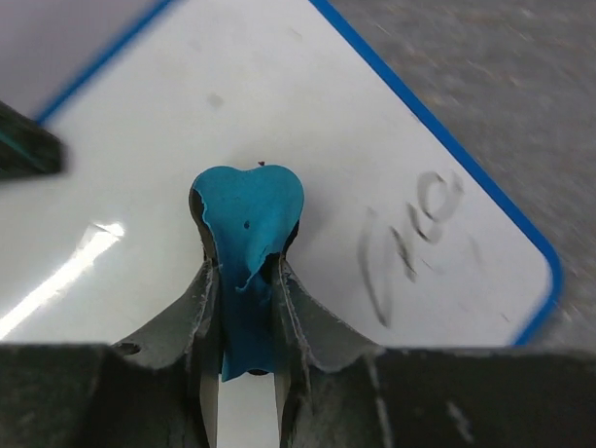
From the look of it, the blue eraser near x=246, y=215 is 13.5 cm from the camera.
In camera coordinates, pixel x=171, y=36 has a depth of 15.6 cm.
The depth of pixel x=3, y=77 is 40.2 cm.
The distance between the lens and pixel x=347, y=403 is 4.0 cm.
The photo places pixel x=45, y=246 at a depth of 14.2 cm.
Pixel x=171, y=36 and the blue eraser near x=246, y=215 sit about 7.9 cm from each other.
